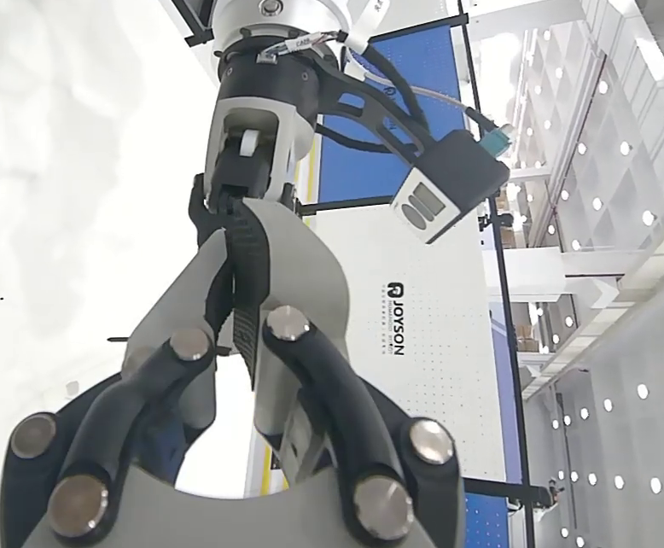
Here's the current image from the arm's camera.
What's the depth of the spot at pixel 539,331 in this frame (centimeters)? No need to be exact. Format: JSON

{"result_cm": 630}

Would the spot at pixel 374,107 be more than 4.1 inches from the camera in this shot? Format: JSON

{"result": true}

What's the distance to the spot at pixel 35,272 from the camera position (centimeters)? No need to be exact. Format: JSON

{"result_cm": 28}

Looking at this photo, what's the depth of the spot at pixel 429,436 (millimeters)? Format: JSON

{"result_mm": 82}

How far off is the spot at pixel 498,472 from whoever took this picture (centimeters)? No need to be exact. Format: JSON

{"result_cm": 165}

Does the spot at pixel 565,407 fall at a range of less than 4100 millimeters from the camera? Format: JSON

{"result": false}

